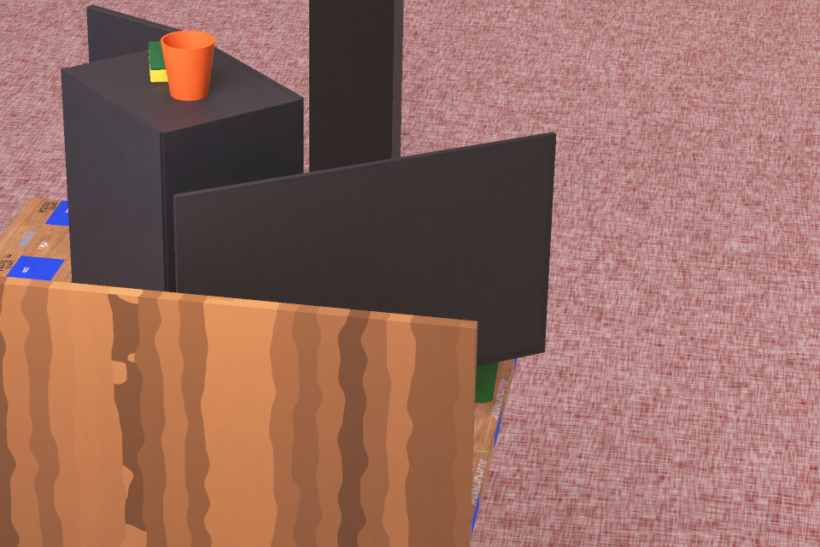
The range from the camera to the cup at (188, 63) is 10.1 ft.
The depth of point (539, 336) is 10.6 ft.
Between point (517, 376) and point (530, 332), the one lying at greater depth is point (517, 376).
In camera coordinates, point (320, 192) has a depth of 9.8 ft.
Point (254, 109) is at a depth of 10.1 ft.
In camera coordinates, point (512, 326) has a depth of 10.5 ft.
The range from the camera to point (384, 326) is 9.1 ft.
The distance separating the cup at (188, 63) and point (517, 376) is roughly 6.1 ft.
